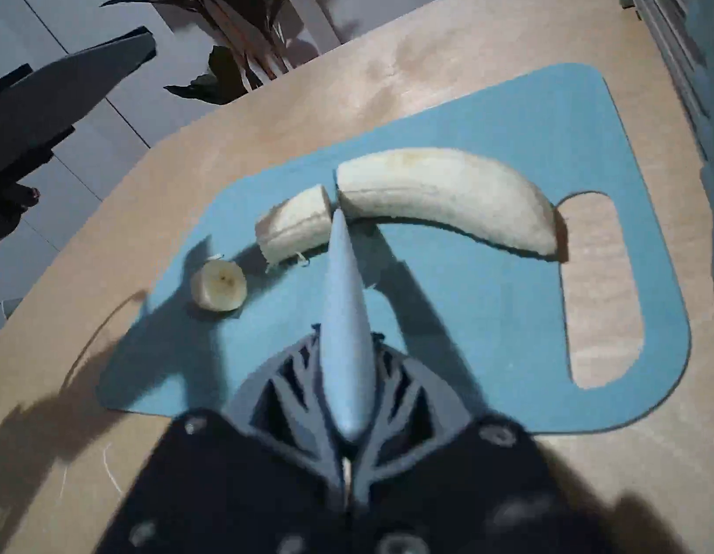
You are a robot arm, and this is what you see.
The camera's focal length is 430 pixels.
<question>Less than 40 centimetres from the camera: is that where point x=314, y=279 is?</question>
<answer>Yes</answer>
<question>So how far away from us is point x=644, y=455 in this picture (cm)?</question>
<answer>9.6</answer>
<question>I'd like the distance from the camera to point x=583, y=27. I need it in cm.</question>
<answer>22.7</answer>
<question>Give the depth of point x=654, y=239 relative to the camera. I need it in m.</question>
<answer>0.127</answer>
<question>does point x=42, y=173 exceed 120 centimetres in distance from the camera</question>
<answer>Yes</answer>
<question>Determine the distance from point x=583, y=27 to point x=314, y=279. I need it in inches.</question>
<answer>8.6</answer>
